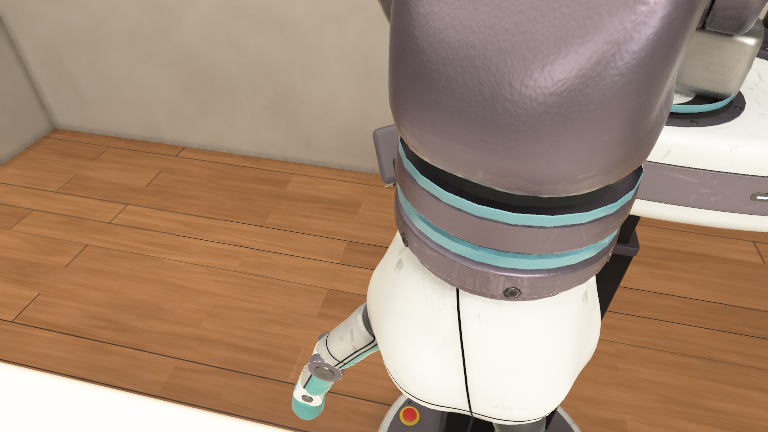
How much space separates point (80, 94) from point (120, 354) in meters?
1.516

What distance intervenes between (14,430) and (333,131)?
187.3 centimetres

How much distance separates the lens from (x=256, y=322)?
5.422 feet

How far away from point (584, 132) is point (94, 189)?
2.516 m

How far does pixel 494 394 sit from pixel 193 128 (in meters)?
2.506

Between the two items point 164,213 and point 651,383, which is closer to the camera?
point 651,383

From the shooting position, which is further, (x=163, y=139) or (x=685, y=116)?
(x=163, y=139)

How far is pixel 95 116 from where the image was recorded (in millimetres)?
2483

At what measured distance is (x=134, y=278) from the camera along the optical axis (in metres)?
1.796

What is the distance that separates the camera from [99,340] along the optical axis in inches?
62.58

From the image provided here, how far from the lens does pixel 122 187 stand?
221.3 centimetres

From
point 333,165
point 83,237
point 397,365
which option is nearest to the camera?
point 397,365

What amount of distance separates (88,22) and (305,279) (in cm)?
152.9

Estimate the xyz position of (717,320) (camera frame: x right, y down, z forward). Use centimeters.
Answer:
(116.5, 36.5, 168.5)

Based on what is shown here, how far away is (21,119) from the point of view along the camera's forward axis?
2398 millimetres

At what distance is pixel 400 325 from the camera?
0.453 ft

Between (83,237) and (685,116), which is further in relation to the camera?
(83,237)

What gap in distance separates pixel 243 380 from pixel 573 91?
1.575 meters

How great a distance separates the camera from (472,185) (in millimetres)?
102

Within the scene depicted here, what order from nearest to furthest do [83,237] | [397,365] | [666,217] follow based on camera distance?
[397,365] → [666,217] → [83,237]

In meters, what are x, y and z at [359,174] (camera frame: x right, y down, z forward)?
(-0.118, -0.199, 2.314)

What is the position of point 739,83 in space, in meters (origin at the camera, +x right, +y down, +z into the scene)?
(0.274, -0.102, 0.372)

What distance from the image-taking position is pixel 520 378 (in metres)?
0.128
